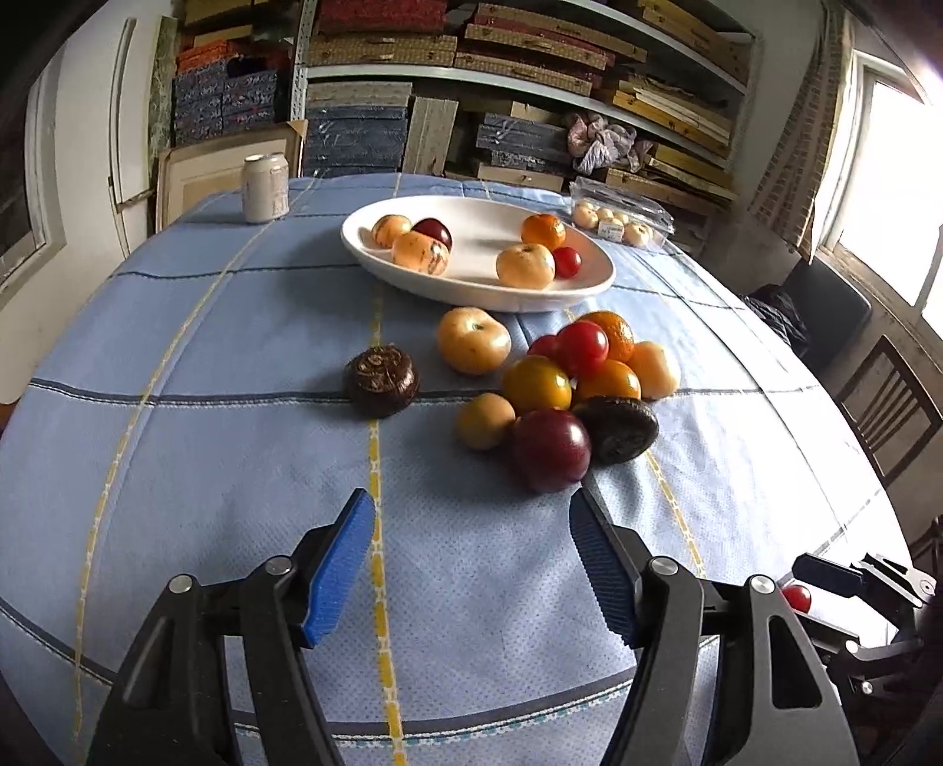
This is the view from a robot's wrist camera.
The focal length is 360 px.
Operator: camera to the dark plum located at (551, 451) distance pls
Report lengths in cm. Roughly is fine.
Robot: Approximately 15 cm.
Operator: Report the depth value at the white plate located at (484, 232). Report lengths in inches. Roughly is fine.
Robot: Approximately 15 in.
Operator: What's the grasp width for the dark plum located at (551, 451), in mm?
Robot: Approximately 36 mm.
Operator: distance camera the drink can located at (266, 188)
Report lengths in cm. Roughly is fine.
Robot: Approximately 33 cm.
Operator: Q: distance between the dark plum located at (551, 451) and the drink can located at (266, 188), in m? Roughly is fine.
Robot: Approximately 0.44 m.
